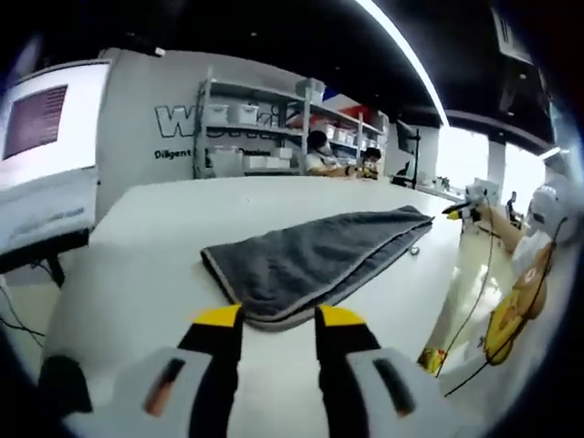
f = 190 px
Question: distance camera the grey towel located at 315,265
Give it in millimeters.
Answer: Approximately 259 millimetres

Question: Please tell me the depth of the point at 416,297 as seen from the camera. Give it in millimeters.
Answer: Approximately 210 millimetres

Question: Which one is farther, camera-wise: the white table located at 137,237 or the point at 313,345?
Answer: The white table located at 137,237

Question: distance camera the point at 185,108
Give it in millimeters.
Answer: Approximately 2092 millimetres

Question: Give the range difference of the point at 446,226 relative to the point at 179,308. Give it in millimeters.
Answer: Approximately 360 millimetres

